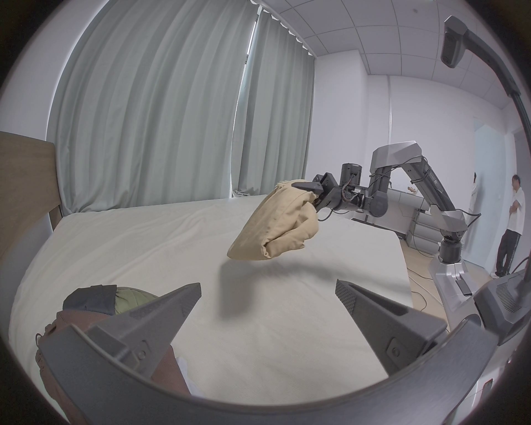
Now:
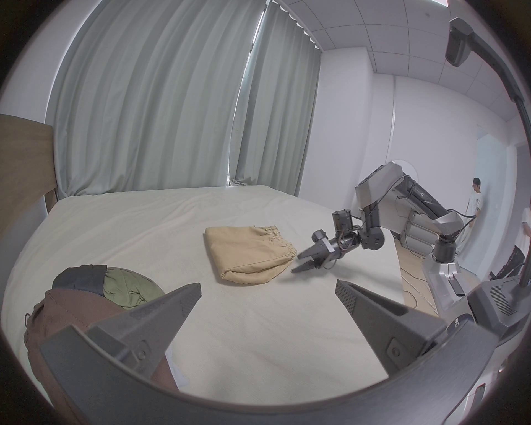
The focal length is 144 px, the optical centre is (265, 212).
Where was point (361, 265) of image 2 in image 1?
[368, 271]
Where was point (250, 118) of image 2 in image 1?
[250, 129]
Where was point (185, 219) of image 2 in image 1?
[191, 235]
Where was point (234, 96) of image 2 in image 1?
[232, 108]
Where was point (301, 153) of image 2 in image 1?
[301, 160]
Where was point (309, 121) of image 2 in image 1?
[308, 128]
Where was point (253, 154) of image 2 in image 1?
[254, 164]
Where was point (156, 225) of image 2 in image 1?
[163, 242]
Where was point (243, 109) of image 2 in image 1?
[242, 120]
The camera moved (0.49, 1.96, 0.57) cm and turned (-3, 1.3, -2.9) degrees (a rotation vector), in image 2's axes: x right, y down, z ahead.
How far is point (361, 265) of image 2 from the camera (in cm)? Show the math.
In image 1: (368, 271)
Lens distortion: too large to triangulate
Depth by eye ≈ 46.3 cm
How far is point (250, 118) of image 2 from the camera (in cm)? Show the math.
In image 1: (250, 129)
Lens distortion: too large to triangulate
Depth by eye ≈ 127.8 cm
